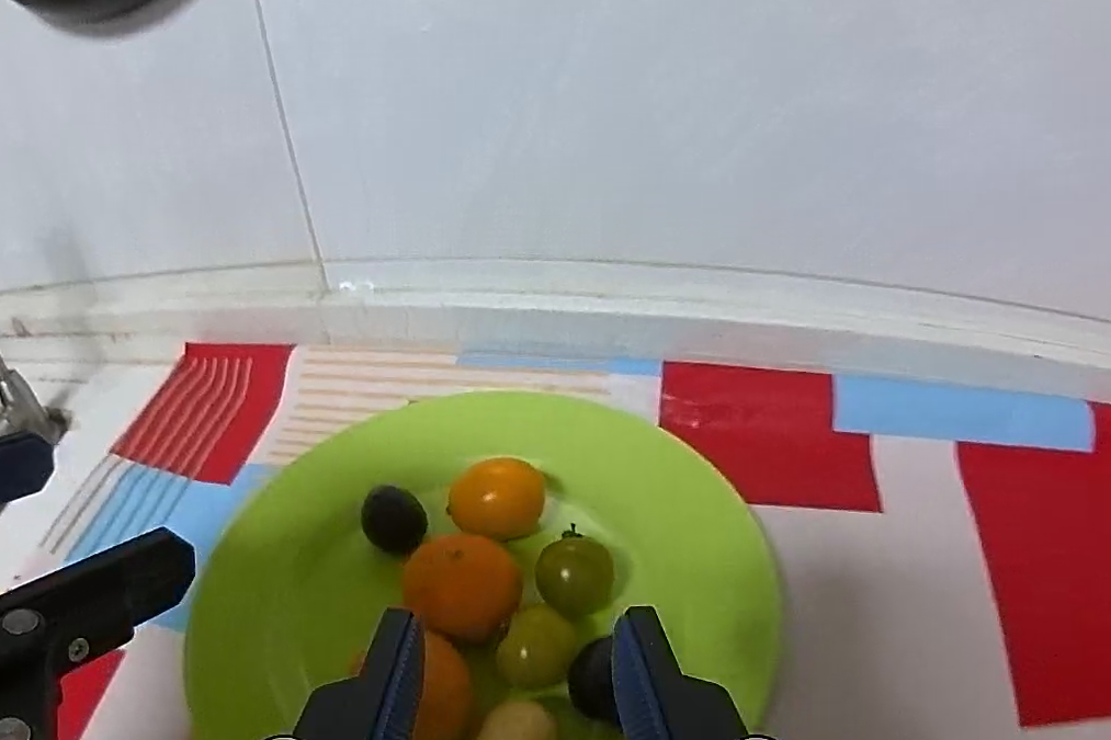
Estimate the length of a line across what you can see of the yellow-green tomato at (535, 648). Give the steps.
Real size ≈ 2.3 cm
Edge pixels: (506, 633), (568, 665)
Apparent size = √((568 - 506)² + (665 - 633)²) = 70 px
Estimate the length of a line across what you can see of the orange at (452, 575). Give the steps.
Real size ≈ 4.0 cm
Edge pixels: (419, 547), (505, 621)
Apparent size = √((505 - 419)² + (621 - 547)²) = 113 px
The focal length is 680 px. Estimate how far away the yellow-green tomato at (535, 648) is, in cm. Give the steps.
Distance = focal length × real size / apparent size = 680 × 2.3 / 70 = 22.3 cm
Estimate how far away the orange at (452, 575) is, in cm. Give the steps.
Distance = focal length × real size / apparent size = 680 × 4.0 / 113 = 24.1 cm
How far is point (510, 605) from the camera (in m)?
0.224
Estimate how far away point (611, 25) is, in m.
0.240
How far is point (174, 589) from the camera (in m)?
0.126
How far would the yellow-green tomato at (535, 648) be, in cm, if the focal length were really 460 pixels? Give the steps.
Distance = focal length × real size / apparent size = 460 × 2.3 / 70 = 15.1 cm
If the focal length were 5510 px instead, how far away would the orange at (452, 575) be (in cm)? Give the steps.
Distance = focal length × real size / apparent size = 5510 × 4.0 / 113 = 195.0 cm
